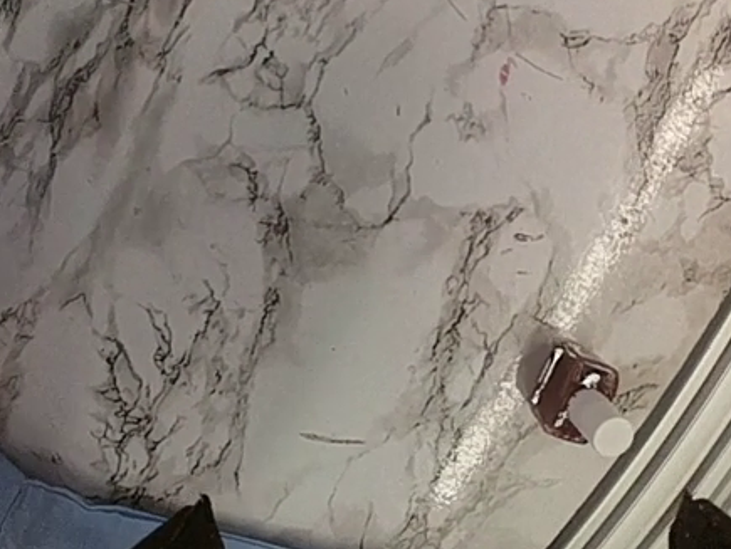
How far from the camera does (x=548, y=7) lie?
0.216 m

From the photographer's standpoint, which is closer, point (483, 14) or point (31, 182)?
point (483, 14)

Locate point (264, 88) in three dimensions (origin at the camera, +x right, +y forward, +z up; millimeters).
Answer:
(-44, 229, 78)

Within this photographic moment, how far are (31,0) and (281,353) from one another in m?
0.214

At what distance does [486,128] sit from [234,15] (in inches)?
4.71

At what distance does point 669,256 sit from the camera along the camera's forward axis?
0.747 feet

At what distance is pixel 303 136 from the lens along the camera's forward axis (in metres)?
0.231

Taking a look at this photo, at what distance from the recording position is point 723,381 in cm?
23.6

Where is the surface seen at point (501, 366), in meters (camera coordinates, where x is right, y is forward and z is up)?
(0.058, 0.239, -0.040)

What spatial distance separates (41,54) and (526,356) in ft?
0.882

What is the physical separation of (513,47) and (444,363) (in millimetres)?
138

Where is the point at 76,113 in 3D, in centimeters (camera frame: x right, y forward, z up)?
(-13.6, 23.5, 7.2)

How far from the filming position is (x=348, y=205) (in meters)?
0.234

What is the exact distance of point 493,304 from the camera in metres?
0.236

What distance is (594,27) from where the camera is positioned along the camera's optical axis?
216 millimetres

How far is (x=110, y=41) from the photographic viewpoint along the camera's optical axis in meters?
0.230

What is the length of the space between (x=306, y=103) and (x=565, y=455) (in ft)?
0.642

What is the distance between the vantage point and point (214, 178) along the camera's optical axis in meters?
0.236

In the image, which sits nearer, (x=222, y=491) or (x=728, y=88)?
(x=728, y=88)

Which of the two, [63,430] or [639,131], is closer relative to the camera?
[639,131]

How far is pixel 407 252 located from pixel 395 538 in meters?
0.138
